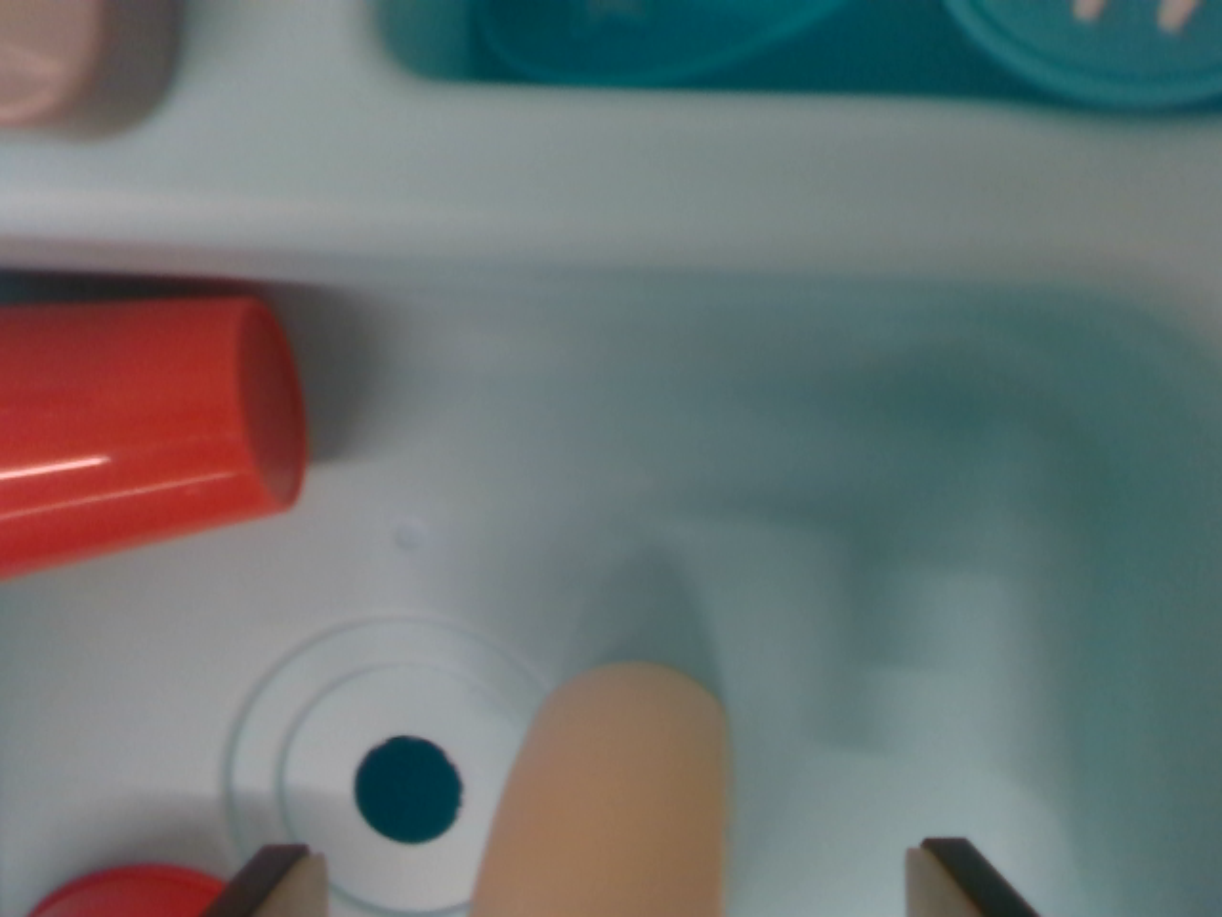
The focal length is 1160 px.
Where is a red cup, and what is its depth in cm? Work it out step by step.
Pixel: (155, 415)
Edge pixels: (144, 302), (155, 539)
Apparent size = √((155 − 144)² + (539 − 302)²) = 237 px
Actual size ≈ 3.2 cm
Distance from the camera = focal length × actual size / apparent size = 1160 × 3.2 / 237 = 15.7 cm
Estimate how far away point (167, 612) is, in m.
0.19
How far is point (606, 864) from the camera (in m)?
0.12
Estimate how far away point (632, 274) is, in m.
0.12
